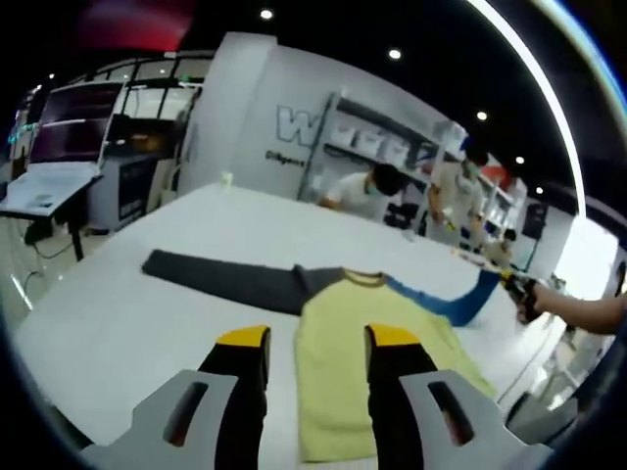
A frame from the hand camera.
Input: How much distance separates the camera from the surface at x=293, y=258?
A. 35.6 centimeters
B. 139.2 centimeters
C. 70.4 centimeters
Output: A.
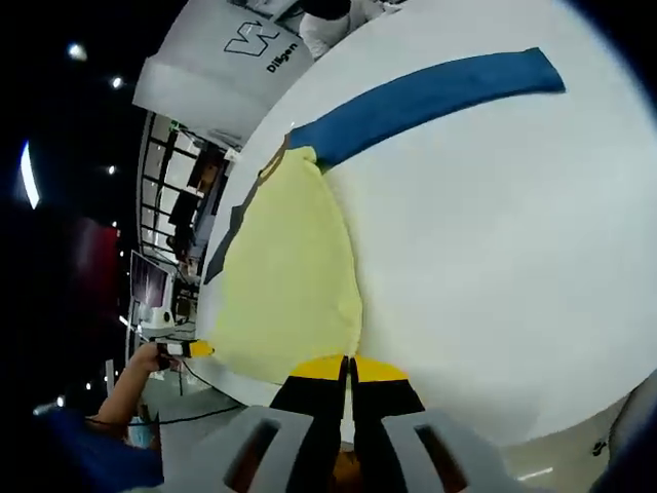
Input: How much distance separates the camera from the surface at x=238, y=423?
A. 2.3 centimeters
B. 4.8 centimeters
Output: B.
